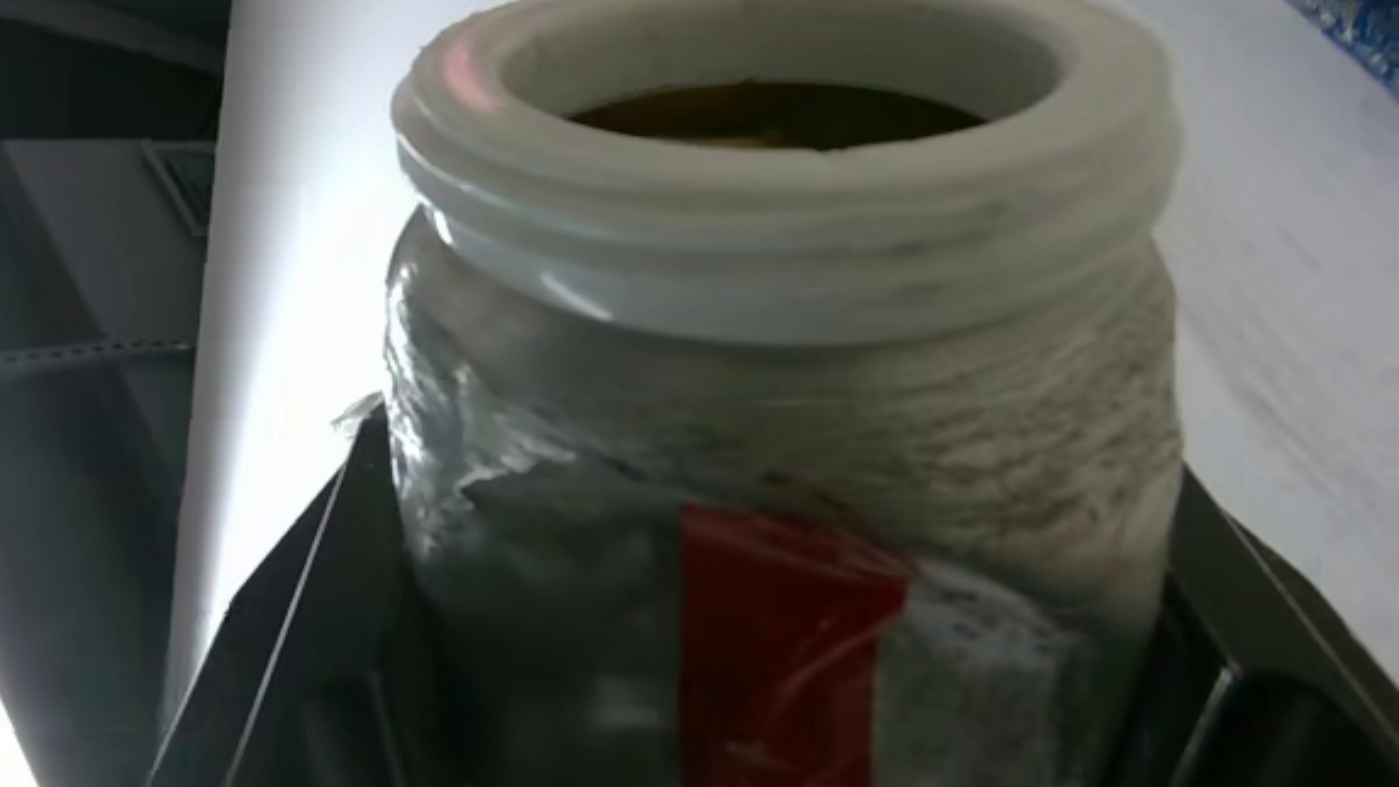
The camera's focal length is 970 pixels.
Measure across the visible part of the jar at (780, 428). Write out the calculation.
Physical size ≈ 5.1 cm
Endpoints: (393, 428), (1175, 428)
Size in pixels = 1175 - 393 = 782 px
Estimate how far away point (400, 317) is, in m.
0.064
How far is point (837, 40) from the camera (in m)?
0.069
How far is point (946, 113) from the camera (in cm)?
6.6
